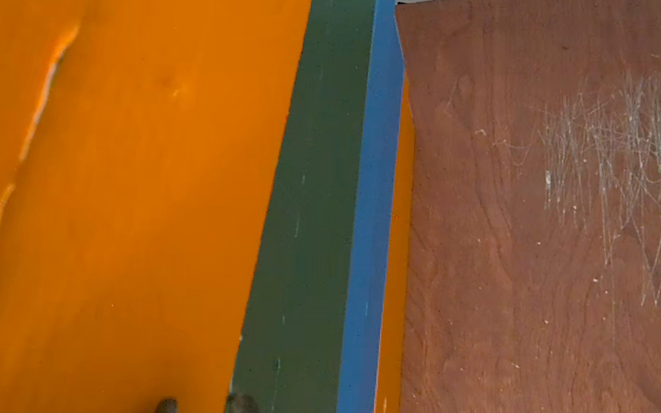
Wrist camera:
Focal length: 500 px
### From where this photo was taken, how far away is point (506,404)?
around 43.4 centimeters

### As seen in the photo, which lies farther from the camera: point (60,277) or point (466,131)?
point (466,131)

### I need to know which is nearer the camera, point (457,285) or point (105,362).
point (105,362)

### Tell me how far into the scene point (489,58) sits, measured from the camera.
around 53.3 centimeters

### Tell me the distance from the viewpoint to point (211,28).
around 10.3 centimeters

